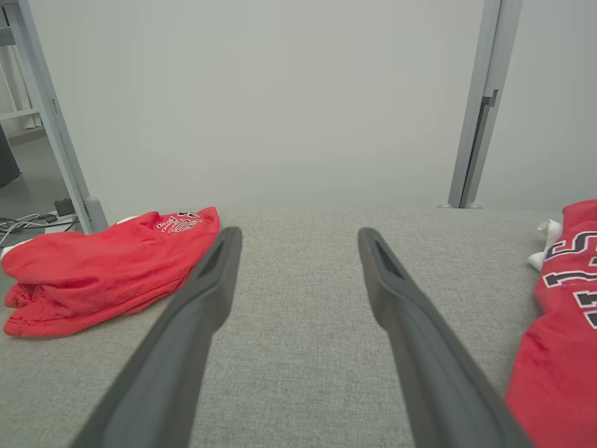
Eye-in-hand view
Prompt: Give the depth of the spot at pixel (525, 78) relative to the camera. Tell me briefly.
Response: It's 58.3 centimeters away.

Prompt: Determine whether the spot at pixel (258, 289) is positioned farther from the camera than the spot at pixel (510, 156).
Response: no

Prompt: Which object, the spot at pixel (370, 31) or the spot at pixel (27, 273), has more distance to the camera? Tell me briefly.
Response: My answer is the spot at pixel (370, 31).

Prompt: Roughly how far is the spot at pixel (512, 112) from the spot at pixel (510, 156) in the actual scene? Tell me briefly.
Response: About 9.8 centimeters apart.

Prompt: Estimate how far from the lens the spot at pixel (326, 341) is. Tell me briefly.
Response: 23.8 centimeters.

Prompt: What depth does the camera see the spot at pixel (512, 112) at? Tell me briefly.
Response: The depth is 61.7 centimeters.

